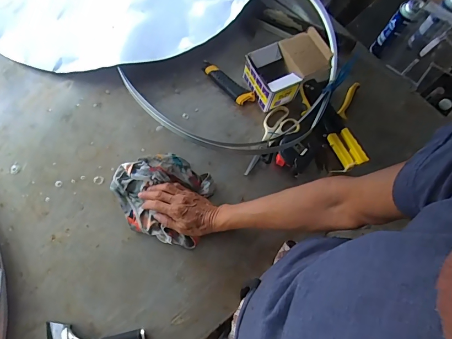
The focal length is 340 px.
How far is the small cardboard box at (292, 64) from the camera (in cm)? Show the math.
Edges: (248, 86), (330, 49)
Real size across the line of sight ≈ 20.8 cm
Apparent size = √((330 − 248)² + (86 − 49)²) = 90 px
Distance from the camera = focal length × real size ÷ apparent size = 340 × 20.8 ÷ 90 = 78.6 cm
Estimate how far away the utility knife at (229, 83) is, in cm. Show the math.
Edges: (203, 66), (253, 102)
Real size across the line of sight ≈ 14.6 cm
Apparent size = √((253 − 203)² + (102 − 66)²) = 62 px
Distance from the camera = focal length × real size ÷ apparent size = 340 × 14.6 ÷ 62 = 80.1 cm
